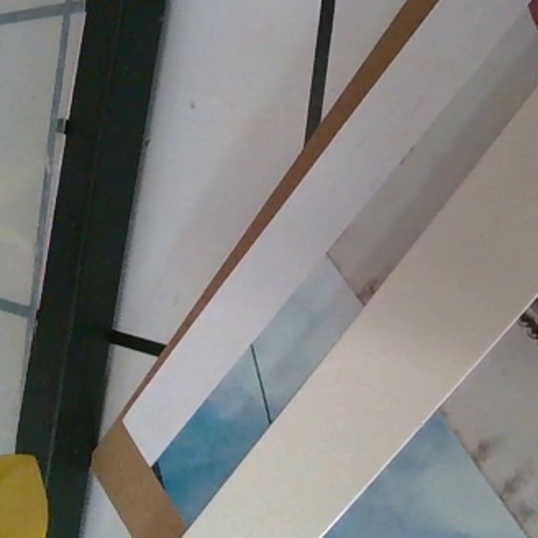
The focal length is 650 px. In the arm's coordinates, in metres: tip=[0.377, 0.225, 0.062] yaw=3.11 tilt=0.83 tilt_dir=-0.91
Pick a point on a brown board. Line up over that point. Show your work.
Brown board: pixel (132, 478)
Where the gripper would land: (423, 439)
Error right in the image: about -0.086 m
Error up in the image: about -0.017 m
Image right, in the arm's axes = (cos(yaw), sin(yaw)) = (cos(3.11), sin(3.11)) = (-1.000, 0.032)
Image up, in the arm's axes = (-sin(yaw), cos(yaw)) = (-0.032, -1.000)
Move = error right * image right + error up * image up = -0.086 * (-1.000, 0.032) + (-0.017) * (-0.032, -1.000) = (0.087, 0.014) m
Target = tip + move = (0.377, 0.225) + (0.087, 0.014) = (0.464, 0.239) m
Length of the move = sqrt(0.087^2 + 0.014^2) = 0.088 m
Lined up already (within 0.02 m)? 0.088 >= 0.02, so no
